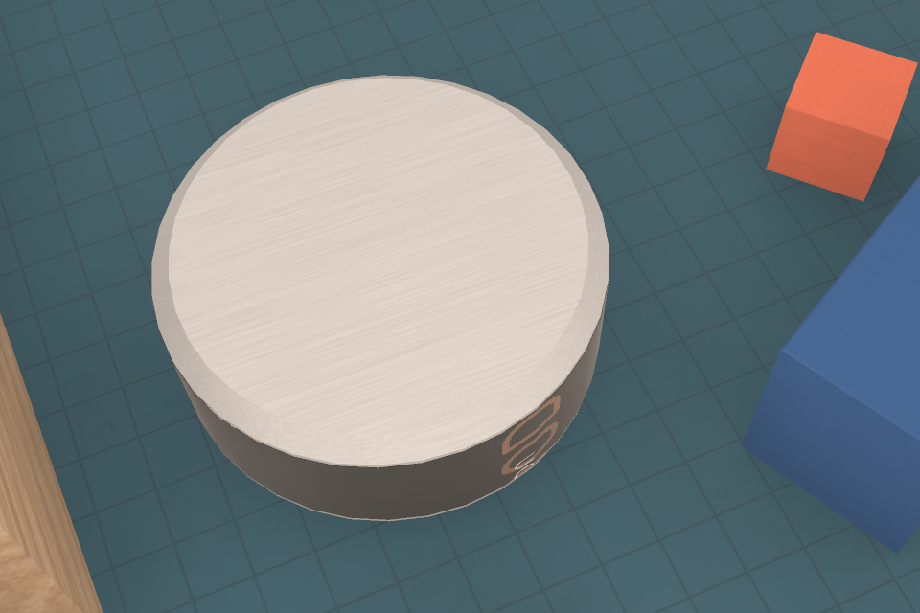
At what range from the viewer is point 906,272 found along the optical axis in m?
0.224

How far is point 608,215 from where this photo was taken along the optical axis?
11.06 inches

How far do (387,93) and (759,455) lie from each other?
101 millimetres

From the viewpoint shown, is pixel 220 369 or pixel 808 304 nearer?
pixel 220 369

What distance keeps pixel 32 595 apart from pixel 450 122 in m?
0.115

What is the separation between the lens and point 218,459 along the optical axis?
10.03 inches

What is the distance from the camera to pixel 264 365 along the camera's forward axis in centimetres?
22.5

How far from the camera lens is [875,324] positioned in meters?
0.219

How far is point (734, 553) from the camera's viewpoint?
24.3cm

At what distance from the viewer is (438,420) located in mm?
219

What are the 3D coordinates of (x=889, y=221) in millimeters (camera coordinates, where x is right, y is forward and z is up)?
(76, 229, 15)

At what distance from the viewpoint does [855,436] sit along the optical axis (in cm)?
22.1

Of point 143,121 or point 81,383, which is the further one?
point 143,121

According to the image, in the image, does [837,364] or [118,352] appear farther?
[118,352]

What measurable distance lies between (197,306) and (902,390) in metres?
0.122

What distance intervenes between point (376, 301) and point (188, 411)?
0.054m

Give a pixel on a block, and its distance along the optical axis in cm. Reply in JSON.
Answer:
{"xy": [840, 116], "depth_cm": 26.5}

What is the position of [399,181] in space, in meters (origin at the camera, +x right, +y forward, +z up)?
(-0.011, 0.244, 0.024)
